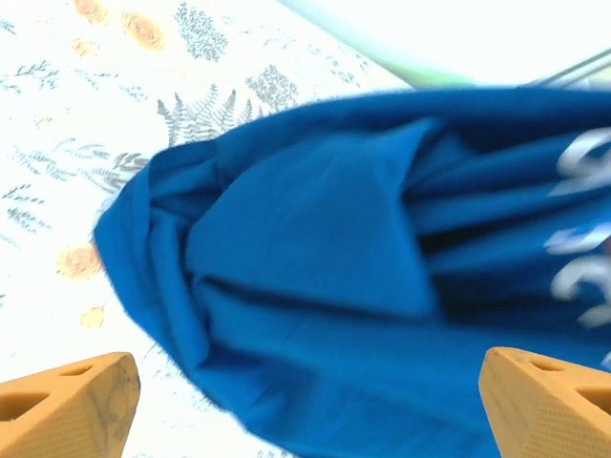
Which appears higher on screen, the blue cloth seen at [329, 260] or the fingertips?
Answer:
The blue cloth seen at [329, 260].
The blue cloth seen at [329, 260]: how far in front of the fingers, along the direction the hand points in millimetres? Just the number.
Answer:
94
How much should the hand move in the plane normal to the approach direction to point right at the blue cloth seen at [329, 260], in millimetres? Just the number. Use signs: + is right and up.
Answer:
11, -23
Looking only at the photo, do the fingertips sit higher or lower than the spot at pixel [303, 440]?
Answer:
Higher.
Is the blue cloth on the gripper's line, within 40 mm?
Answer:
Yep.
